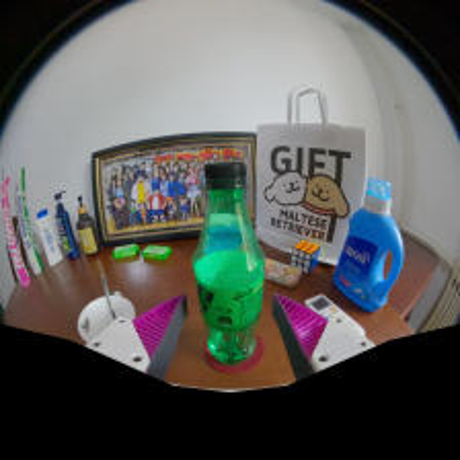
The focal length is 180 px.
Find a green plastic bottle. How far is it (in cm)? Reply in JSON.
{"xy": [228, 261], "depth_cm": 13.7}
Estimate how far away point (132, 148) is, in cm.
50.1
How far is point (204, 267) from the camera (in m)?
0.143
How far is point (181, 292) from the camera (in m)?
0.354
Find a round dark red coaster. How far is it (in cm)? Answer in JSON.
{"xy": [255, 360], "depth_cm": 20.3}
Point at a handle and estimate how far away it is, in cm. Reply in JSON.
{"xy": [321, 97], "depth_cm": 29.7}
